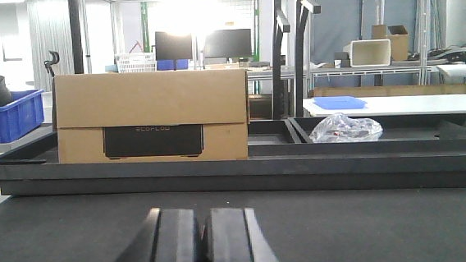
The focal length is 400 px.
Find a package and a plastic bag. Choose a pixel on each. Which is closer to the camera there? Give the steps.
Package: pixel (173, 115), depth: about 98.3 cm
Plastic bag: pixel (337, 127), depth: about 171.1 cm
Compare the depths: 98.3 < 171.1
Closer to the camera: package
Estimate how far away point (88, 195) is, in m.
1.005
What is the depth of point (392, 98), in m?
2.628
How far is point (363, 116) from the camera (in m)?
2.100
